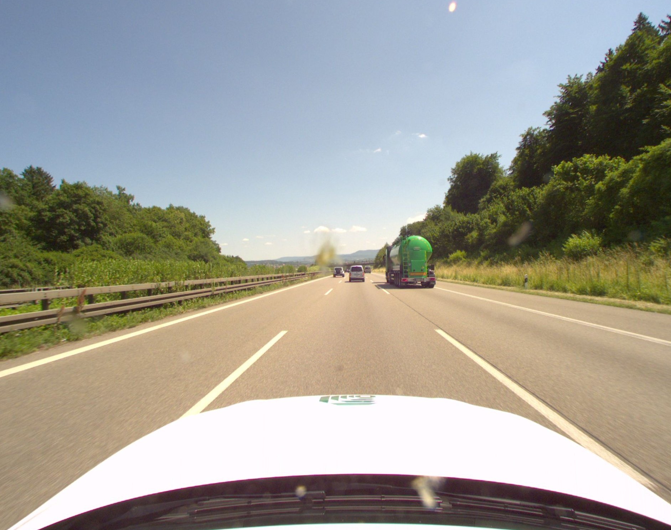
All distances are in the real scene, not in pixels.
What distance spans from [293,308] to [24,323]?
770 centimetres

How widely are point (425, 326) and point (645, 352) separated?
4242 millimetres

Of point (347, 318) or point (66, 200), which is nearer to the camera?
point (347, 318)

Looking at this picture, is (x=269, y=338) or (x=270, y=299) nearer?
(x=269, y=338)

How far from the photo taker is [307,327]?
29.1 feet

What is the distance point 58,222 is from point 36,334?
196 feet

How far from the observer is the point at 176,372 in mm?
5199

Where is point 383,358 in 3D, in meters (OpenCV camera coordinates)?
(0.80, 1.52, 5.64)

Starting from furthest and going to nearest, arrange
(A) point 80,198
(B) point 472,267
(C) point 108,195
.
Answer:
1. (C) point 108,195
2. (A) point 80,198
3. (B) point 472,267

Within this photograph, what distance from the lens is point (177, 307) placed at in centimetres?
1226

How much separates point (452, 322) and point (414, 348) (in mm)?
3121

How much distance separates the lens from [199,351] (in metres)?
6.55

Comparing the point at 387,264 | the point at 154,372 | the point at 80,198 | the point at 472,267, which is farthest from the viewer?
the point at 80,198

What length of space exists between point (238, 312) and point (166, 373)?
7197 mm

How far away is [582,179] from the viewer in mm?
24654

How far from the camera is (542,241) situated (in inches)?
1204

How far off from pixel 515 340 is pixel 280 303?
10.3 metres

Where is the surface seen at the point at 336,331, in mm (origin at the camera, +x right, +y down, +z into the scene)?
(40, 1573, 8289)

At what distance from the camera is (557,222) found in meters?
29.3

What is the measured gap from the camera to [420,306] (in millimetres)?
13036

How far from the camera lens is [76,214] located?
55.8 metres

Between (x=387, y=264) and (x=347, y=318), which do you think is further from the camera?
(x=387, y=264)

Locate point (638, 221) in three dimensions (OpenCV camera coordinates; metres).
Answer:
(19.54, -2.79, 21.84)
